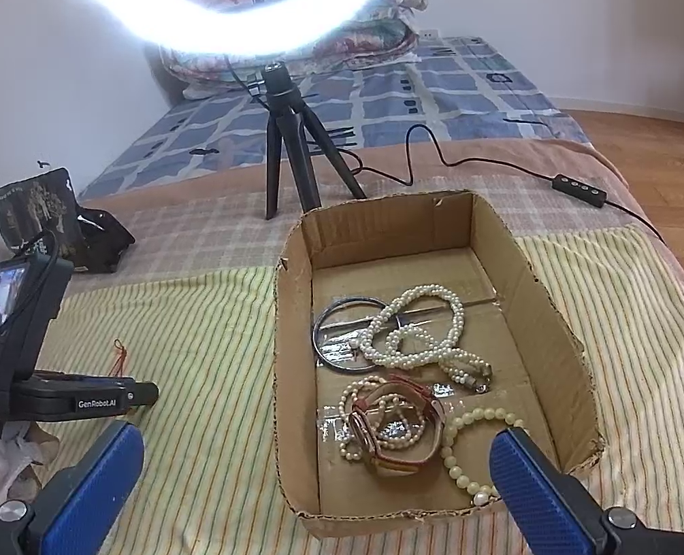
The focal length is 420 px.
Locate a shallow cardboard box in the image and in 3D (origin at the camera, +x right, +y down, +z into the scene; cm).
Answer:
(292, 374), at (-3.1, 6.2, 26.2)

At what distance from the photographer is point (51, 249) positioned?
47.2cm

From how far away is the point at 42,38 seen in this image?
622 mm

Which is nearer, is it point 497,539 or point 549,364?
point 497,539

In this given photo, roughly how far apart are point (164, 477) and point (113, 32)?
3.648 ft

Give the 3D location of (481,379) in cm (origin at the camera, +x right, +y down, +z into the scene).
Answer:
(9.9, 7.0, 27.7)

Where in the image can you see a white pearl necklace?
[422, 330]

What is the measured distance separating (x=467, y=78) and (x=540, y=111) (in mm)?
277

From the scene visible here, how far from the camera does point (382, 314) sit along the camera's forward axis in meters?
0.324

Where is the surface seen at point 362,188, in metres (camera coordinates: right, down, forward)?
(0.026, -0.112, 0.518)

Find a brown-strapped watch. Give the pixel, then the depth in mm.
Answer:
(395, 432), 257 mm

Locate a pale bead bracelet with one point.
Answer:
[466,456]

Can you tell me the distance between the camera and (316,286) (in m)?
0.378

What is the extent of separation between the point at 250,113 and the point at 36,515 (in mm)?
947

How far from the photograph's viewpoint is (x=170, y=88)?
1.142 metres

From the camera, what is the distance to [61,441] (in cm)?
28.8

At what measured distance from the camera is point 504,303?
0.316 m

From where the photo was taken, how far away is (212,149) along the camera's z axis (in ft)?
2.427

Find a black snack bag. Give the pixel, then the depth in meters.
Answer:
(34, 211), 0.446 meters

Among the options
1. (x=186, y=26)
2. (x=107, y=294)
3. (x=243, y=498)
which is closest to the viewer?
(x=243, y=498)

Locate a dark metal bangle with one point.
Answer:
(333, 337)

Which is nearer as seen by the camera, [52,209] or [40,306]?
[40,306]

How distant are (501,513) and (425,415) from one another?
8.3 cm
